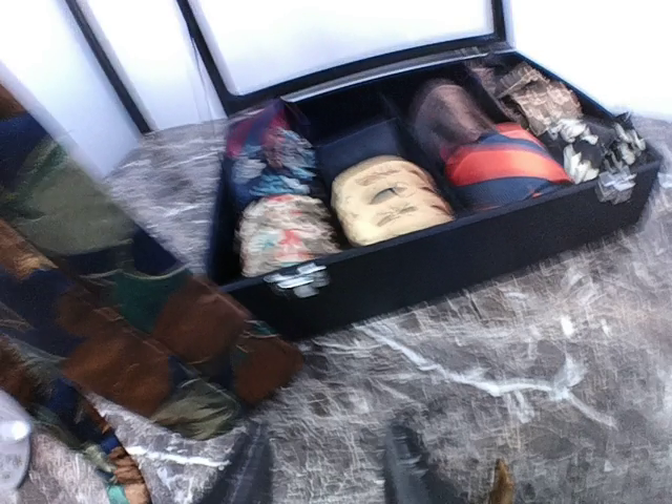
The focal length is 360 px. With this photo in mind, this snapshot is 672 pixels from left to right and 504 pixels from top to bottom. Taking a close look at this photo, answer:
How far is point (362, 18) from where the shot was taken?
369 mm

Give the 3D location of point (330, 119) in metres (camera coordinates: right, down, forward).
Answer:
(0.004, -0.146, 0.377)

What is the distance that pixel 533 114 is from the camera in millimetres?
260

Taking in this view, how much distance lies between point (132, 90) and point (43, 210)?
0.727 meters

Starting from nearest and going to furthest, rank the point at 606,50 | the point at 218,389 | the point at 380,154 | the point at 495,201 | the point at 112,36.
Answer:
the point at 218,389, the point at 495,201, the point at 380,154, the point at 606,50, the point at 112,36

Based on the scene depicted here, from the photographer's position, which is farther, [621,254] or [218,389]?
[621,254]

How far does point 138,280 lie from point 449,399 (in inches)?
7.35

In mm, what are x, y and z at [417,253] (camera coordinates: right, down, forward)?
(53, 1, 207)

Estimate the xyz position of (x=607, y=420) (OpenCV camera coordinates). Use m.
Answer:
(0.173, 0.103, 0.157)

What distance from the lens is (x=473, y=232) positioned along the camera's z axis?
7.90 inches

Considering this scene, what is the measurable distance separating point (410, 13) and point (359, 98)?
138mm

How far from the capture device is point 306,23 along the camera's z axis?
13.98 inches

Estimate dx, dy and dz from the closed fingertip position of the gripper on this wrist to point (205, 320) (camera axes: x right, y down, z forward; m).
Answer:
(-0.053, -0.022, 0.055)

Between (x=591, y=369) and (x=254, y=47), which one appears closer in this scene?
(x=591, y=369)

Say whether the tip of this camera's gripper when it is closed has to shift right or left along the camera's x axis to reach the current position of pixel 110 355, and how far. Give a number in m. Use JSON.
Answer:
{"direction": "left", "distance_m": 0.083}

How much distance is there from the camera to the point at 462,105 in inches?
10.18

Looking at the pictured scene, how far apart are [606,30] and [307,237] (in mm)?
451

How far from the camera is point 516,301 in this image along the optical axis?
23.2 centimetres

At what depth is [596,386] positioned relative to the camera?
17.3 cm

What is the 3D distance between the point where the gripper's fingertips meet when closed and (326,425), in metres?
0.134

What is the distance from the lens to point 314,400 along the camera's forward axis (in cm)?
22.7

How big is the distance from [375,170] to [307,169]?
6.6 centimetres

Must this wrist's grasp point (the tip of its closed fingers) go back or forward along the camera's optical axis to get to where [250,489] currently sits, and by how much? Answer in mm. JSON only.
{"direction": "back", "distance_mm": 24}

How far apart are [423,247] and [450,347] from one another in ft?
0.247

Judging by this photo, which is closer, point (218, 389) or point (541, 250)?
point (218, 389)

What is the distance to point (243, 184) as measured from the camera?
276 millimetres

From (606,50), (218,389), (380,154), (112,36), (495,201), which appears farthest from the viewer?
(112,36)
